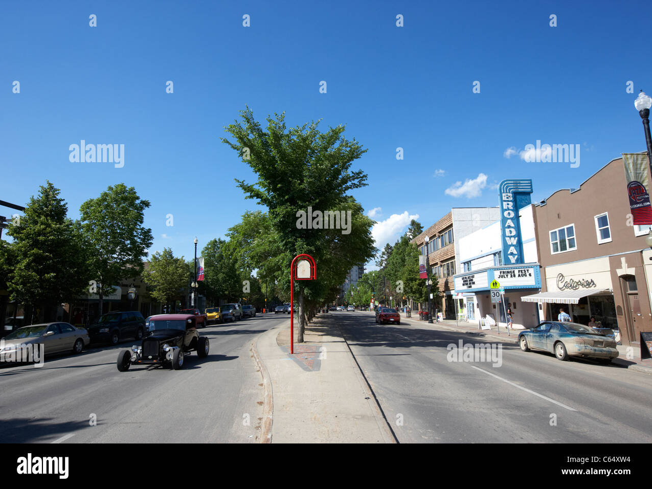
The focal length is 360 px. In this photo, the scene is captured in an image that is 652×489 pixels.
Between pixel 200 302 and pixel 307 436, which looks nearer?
pixel 307 436

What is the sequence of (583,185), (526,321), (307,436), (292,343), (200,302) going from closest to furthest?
(307,436)
(292,343)
(583,185)
(526,321)
(200,302)

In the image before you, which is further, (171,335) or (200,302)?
(200,302)

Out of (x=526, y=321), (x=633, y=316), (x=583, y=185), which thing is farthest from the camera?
(x=526, y=321)

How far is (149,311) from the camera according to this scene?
152 ft

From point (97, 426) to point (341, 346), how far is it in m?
10.4

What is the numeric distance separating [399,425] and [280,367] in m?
5.45

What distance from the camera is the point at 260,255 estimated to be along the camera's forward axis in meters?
22.7

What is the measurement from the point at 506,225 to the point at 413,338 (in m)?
11.7

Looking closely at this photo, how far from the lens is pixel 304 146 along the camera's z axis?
1637cm

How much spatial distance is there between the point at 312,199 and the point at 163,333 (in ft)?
28.6

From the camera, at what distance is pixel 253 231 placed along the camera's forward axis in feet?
82.8

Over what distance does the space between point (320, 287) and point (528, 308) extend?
58.4ft

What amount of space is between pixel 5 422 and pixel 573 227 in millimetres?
24733

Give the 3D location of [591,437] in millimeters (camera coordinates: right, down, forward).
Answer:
(4016, 2922, 5416)

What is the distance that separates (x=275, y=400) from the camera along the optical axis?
23.0 ft

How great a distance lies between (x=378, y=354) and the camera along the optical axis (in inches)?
559

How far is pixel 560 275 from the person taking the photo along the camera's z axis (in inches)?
841

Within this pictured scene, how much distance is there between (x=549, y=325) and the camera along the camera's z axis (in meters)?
14.4

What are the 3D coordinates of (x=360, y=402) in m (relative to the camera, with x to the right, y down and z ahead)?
(0.67, 3.05, 6.88)

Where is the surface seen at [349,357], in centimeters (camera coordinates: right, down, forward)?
(78, 385, 1210)

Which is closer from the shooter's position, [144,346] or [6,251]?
[144,346]
